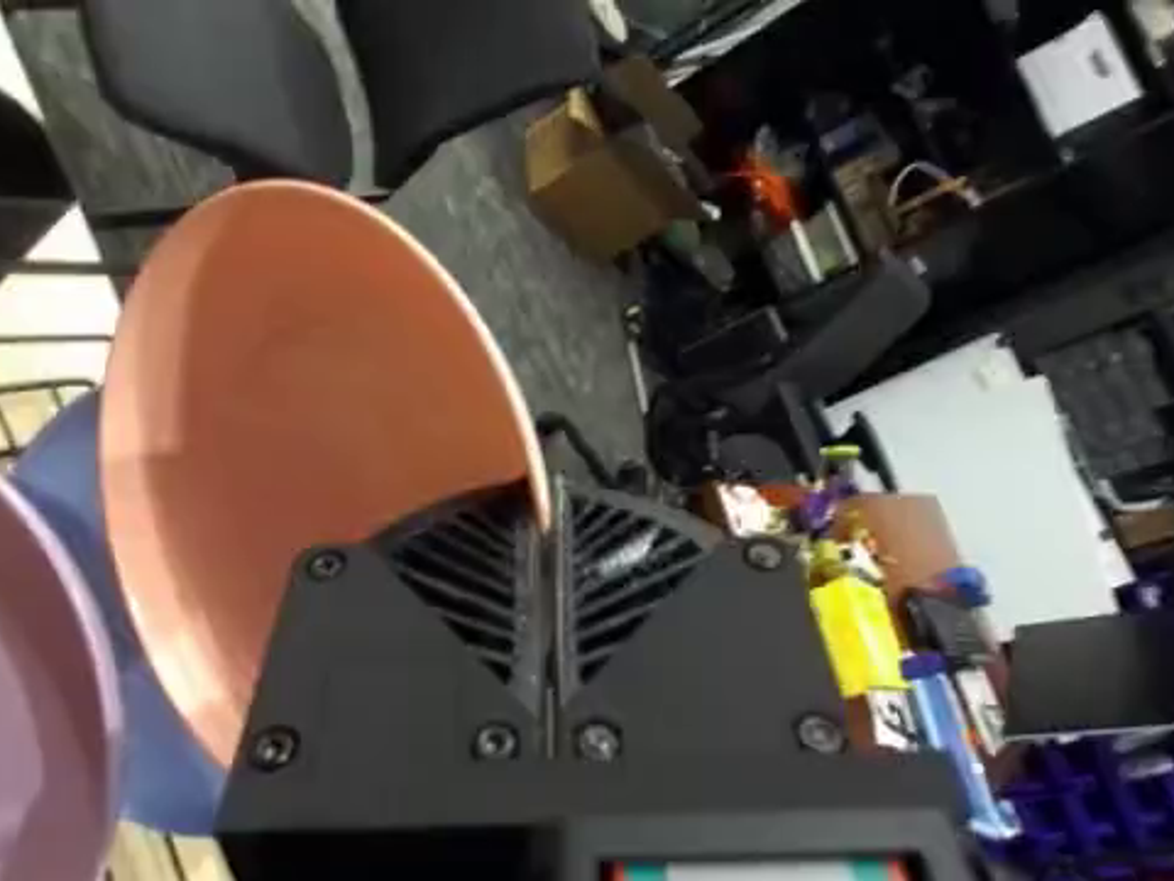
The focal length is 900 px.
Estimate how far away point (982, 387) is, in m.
2.93
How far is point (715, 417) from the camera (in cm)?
215.4
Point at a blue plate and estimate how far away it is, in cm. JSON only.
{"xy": [174, 779], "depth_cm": 30.6}
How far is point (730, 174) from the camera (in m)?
3.65
